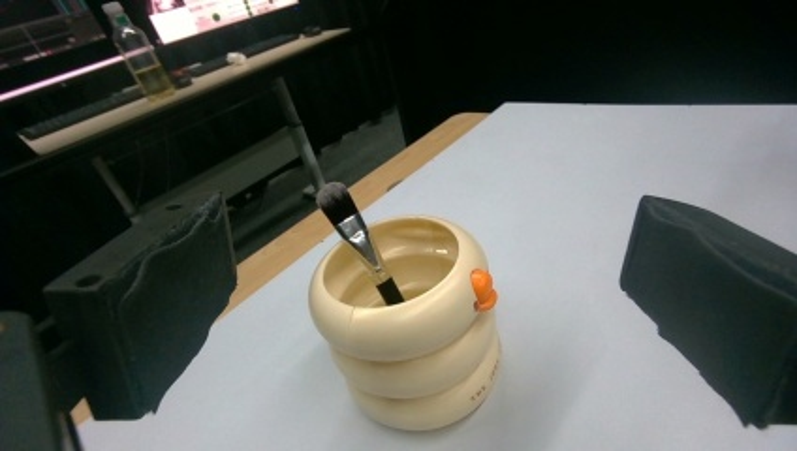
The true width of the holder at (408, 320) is 0.10 m.
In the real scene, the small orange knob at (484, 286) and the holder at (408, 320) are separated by 0.04 m, point to point.
